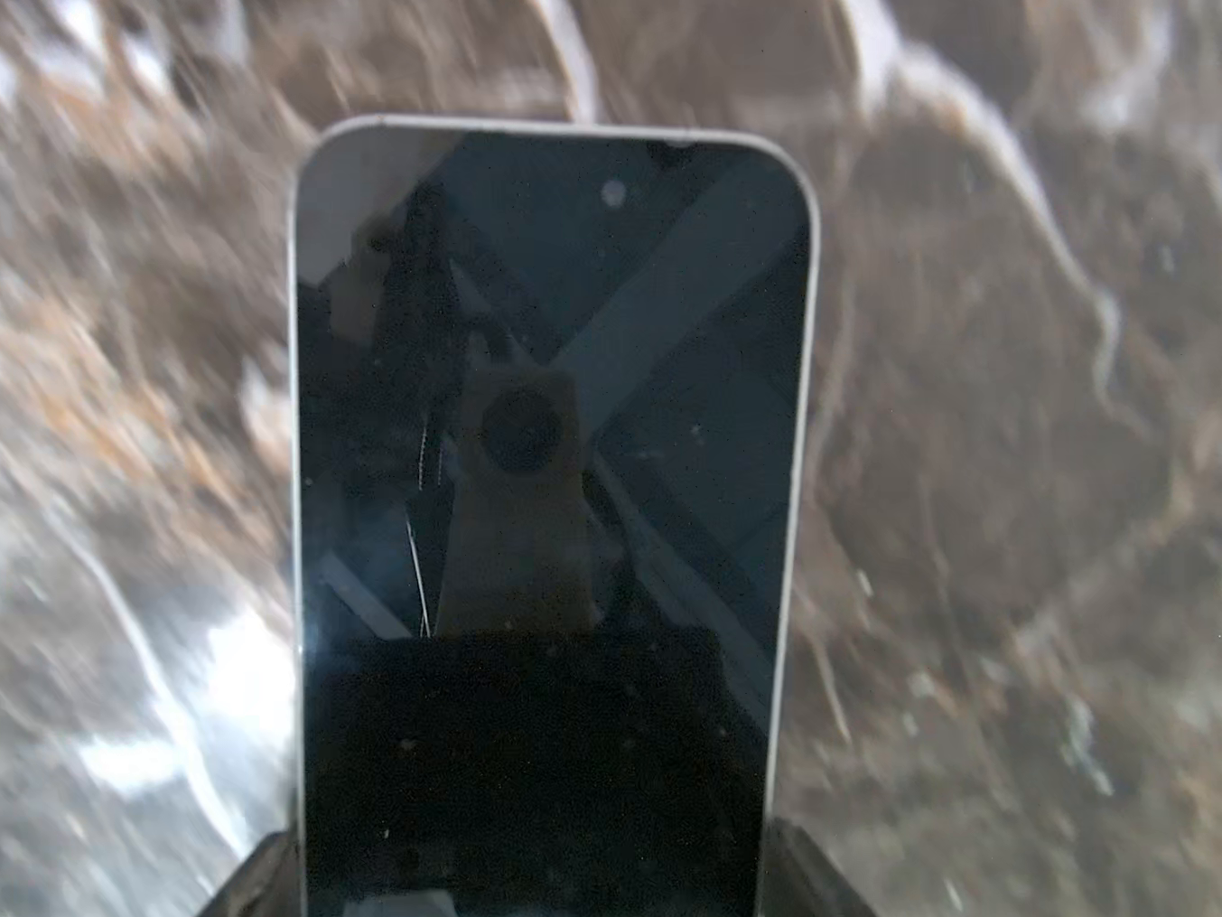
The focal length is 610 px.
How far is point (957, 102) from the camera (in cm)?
9.3
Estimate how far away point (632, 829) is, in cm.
10.1
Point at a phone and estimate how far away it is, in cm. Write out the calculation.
Position in the image: (555, 288)
Edges: (297, 589), (784, 597)
Apparent span = √((784 − 297)² + (597 − 589)²) = 487 px
True span ≈ 7.7 cm
Distance from the camera = focal length × true span / apparent span = 610 × 7.7 / 487 = 9.6 cm
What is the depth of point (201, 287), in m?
0.087
